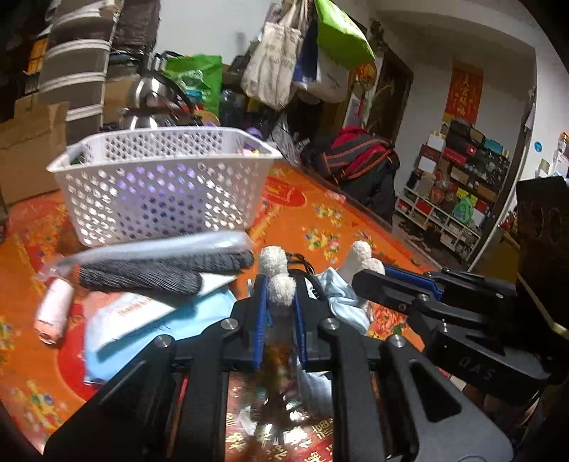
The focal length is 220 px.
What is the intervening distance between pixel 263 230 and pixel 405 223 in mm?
2676

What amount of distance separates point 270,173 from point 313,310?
1.680 feet

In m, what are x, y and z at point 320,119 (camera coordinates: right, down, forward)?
(0.231, -0.581, 1.082)

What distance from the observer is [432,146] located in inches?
80.71

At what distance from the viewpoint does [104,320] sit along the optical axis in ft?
0.362

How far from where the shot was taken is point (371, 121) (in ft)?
6.777

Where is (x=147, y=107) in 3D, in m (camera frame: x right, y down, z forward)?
(-0.286, -0.261, 0.363)

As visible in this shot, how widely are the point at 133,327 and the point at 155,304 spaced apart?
0.087 feet

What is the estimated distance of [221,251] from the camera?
197 mm

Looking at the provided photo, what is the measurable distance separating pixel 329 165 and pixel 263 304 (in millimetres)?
837

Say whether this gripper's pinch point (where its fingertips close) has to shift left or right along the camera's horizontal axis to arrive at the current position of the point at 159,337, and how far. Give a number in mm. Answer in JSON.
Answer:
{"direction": "left", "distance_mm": 44}

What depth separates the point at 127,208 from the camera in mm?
207

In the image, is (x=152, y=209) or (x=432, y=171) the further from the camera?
(x=432, y=171)

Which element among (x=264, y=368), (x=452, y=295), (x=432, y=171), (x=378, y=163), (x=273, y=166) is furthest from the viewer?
(x=432, y=171)

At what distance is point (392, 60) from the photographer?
178.5 cm

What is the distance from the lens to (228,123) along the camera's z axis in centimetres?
110.6

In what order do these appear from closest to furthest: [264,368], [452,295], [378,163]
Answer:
[452,295]
[264,368]
[378,163]

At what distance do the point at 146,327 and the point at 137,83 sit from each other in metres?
0.503

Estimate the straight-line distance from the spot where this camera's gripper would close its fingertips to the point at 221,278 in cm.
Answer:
7.4

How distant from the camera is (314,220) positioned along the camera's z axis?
39.9cm

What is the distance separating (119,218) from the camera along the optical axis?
20.9 centimetres

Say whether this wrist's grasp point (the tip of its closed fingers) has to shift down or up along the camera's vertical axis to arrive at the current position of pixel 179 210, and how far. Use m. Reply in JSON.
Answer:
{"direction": "up", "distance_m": 0.054}

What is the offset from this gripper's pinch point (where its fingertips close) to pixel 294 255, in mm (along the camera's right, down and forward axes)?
(21, 1, 138)

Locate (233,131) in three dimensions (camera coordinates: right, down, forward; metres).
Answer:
(-0.088, -0.184, 0.392)

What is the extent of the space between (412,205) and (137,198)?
2.890m

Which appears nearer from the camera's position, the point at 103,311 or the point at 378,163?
the point at 103,311

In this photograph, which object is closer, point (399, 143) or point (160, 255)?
point (160, 255)
